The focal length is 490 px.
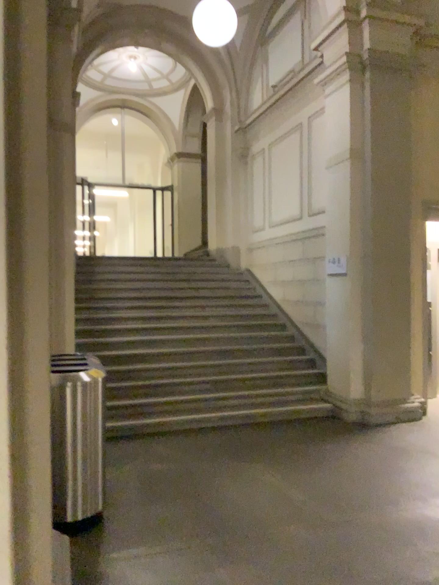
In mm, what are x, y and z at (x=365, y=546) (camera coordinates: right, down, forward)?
(875, 1537, 2953)

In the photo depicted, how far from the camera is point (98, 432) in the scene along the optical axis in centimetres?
326

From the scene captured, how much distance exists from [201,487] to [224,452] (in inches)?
32.6

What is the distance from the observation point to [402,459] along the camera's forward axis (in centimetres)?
443

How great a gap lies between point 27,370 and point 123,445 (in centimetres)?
308

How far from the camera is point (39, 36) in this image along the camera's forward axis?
2.08 metres

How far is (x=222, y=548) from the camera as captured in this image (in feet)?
9.58

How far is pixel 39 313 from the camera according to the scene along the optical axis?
2.08m

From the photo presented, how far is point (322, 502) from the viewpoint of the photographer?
3535 millimetres

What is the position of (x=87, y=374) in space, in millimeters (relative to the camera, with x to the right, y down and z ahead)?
(-878, 553, 3229)

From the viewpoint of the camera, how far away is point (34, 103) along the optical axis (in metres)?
2.08

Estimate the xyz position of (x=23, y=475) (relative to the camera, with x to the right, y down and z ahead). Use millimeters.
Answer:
(-841, 786, 2090)

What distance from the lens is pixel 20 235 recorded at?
2.06 meters

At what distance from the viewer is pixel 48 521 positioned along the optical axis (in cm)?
212

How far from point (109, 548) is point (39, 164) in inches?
88.9

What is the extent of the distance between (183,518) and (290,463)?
133 centimetres
